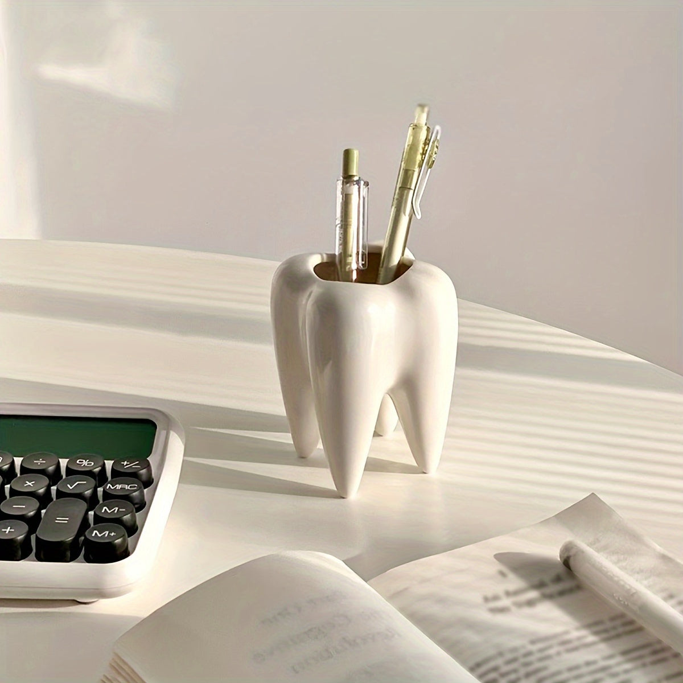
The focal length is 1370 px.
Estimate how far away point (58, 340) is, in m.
0.754
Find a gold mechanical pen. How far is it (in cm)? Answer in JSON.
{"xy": [408, 190], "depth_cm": 58.7}
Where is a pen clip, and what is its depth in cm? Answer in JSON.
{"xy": [426, 171], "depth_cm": 59.6}
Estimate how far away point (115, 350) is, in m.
0.741
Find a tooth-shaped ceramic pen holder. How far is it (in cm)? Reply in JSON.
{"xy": [365, 359], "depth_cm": 56.1}
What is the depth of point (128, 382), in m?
0.698
